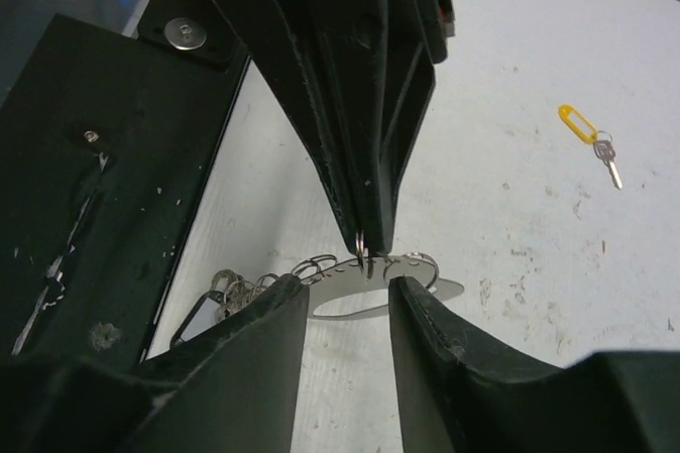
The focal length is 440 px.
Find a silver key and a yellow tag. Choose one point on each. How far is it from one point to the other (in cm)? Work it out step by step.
Silver key: pixel (602, 147), depth ≈ 44.3 cm
Yellow tag: pixel (573, 119), depth ≈ 44.3 cm
Difference in the image plane ≈ 4.1 cm
Depth difference = 44.3 - 44.3 = 0.0 cm
Straight-line distance = √(difference in the image plane² + depth difference²) = √(4.1² + 0.0²) = 4.1 cm
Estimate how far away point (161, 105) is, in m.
0.317
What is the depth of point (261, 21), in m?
0.126
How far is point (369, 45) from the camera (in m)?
0.125
